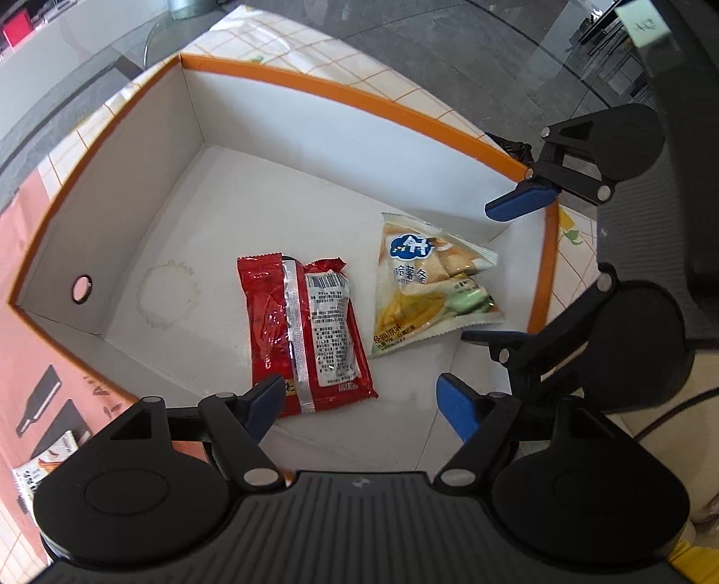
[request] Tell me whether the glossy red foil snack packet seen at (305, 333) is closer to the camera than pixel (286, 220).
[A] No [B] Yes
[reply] B
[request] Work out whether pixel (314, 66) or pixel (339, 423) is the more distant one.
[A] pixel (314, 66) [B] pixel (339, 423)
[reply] A
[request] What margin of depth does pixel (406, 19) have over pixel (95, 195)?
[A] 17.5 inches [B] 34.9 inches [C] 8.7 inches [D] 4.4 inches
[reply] B
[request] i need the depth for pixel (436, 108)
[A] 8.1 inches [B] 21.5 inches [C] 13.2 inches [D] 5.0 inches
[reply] C
